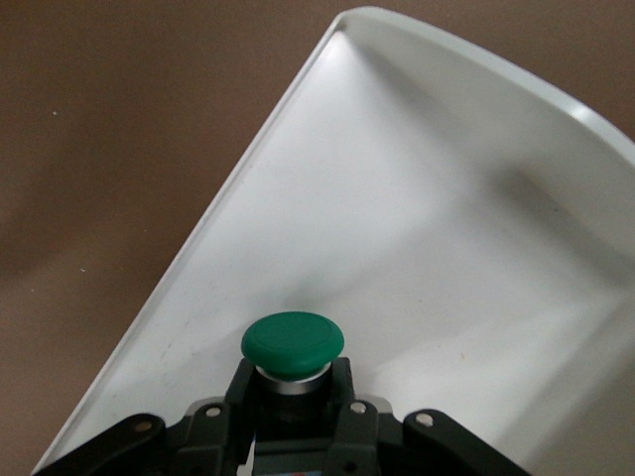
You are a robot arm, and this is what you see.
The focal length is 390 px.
I want to know how far the point at x=31, y=326 is from the button at pixel x=293, y=343.
0.213 m
what is distance of the point at x=166, y=292 to the camera
0.166 m
Depth to the point at x=31, y=326, please.
0.246 m
